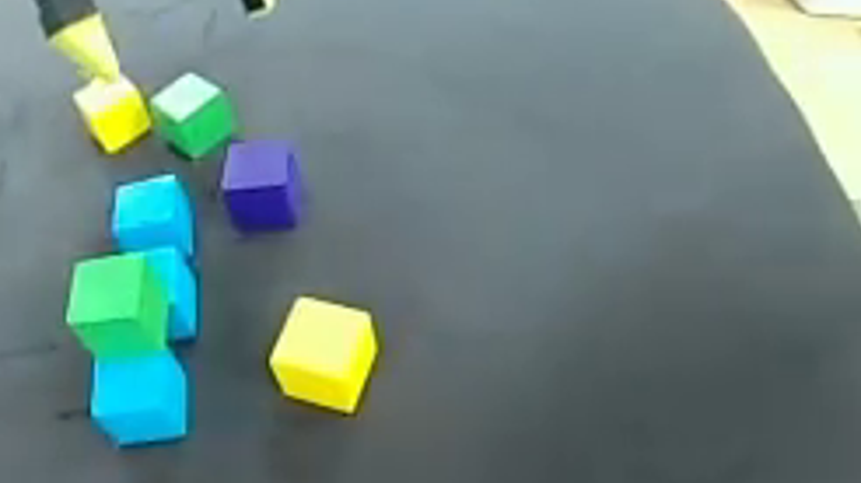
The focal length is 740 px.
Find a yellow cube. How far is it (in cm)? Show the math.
Location: (327, 348)
Opposite edges: (308, 400), (339, 307)
Apparent size = sqrt((339 - 308)**2 + (400 - 307)**2) = 98 px
Real size ~ 3.8 cm
Distance = focal length * real size / apparent size = 740 * 3.8 / 98 = 28.7 cm
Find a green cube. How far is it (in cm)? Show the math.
Location: (117, 302)
Opposite edges: (111, 256), (122, 354)
Apparent size = sqrt((122 - 111)**2 + (354 - 256)**2) = 99 px
Real size ~ 3.8 cm
Distance = focal length * real size / apparent size = 740 * 3.8 / 99 = 28.4 cm
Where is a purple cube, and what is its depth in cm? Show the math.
Location: (264, 166)
Opposite edges: (260, 141), (260, 229)
Apparent size = 229 - 141 = 88 px
Real size ~ 4.1 cm
Distance = focal length * real size / apparent size = 740 * 4.1 / 88 = 34.5 cm
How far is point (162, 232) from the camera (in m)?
0.330
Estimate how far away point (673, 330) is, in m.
0.293
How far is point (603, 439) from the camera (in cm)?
27.4
